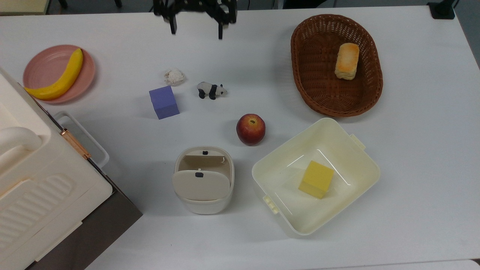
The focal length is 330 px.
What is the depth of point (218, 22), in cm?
61.2
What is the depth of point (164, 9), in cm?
61.4
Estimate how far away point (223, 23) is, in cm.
61.4
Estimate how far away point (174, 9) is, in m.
0.591
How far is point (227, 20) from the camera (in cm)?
61.4
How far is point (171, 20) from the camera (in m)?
0.623
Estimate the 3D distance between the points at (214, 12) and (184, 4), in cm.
5.3
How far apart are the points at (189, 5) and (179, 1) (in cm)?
1.9
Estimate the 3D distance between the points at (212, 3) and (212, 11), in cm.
1.3
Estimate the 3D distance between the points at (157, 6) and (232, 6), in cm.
13.4
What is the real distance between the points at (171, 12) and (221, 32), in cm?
9.8
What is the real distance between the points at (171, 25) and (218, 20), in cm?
9.3
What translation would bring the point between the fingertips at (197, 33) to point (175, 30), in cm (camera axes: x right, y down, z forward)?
-4.2, -0.5, -0.4
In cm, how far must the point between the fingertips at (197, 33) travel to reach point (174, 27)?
4.5
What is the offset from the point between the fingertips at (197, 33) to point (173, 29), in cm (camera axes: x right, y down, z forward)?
-4.4, -0.3, -1.5
